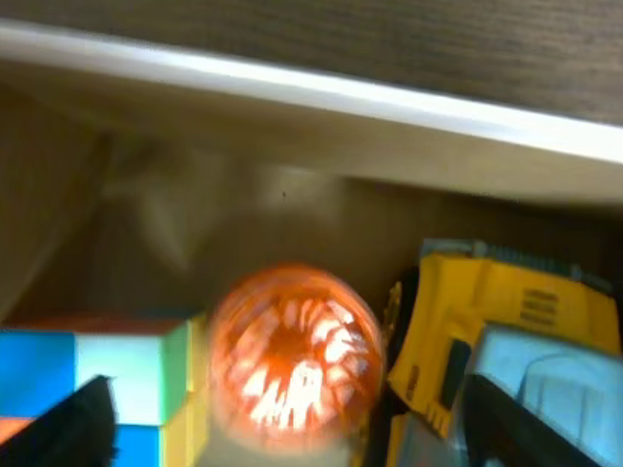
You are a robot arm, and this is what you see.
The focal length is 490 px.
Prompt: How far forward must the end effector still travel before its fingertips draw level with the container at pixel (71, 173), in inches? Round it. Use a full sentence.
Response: To be level with the container at pixel (71, 173), the gripper must still advance 4 in.

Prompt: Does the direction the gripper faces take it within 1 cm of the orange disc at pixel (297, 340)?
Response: No

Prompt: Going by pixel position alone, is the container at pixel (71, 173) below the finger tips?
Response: No.

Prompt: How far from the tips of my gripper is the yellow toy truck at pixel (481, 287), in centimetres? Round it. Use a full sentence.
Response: Right now, the yellow toy truck at pixel (481, 287) is 7 cm from the gripper tips.

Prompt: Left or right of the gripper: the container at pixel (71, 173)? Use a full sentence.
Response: To reach the container at pixel (71, 173), the hand has to go left.

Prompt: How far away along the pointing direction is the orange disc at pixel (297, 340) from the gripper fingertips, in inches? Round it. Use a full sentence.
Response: The orange disc at pixel (297, 340) lies ahead of the gripper tips, along the gripper axis, by 2 in.

